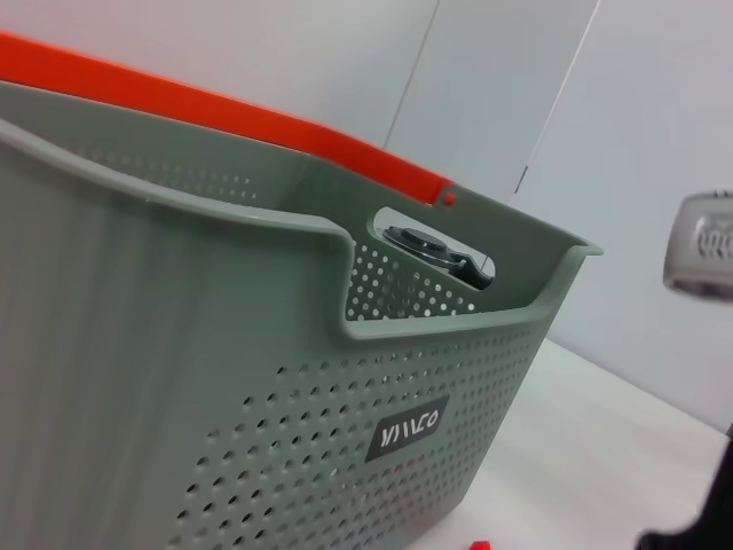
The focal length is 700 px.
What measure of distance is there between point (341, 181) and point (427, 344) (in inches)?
11.00

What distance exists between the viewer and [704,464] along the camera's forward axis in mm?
721

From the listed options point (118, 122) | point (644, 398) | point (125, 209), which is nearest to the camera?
point (125, 209)

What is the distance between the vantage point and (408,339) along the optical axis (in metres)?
0.27

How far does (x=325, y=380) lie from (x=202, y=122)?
27.4 cm

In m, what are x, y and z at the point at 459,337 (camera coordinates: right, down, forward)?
(0.044, 0.026, 0.306)

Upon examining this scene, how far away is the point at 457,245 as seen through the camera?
0.72 meters

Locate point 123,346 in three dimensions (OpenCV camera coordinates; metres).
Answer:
(-0.061, 0.017, 0.181)

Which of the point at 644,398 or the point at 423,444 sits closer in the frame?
the point at 423,444

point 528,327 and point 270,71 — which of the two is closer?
point 528,327

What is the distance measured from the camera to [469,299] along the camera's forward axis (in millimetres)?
489

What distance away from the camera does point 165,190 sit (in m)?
0.17

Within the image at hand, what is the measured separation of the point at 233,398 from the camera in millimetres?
212

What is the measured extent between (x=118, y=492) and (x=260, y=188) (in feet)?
1.14

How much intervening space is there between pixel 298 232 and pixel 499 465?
40.9 centimetres

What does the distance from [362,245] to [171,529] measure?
34.3cm

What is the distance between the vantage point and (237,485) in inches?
9.23

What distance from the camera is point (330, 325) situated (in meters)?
0.22

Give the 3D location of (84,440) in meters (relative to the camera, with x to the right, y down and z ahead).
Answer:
(-0.074, 0.043, 0.189)

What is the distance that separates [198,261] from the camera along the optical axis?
177mm

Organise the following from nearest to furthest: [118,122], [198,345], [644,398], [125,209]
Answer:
[125,209] < [198,345] < [118,122] < [644,398]

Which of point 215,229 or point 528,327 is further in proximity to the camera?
point 528,327

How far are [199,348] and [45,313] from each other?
0.131 feet
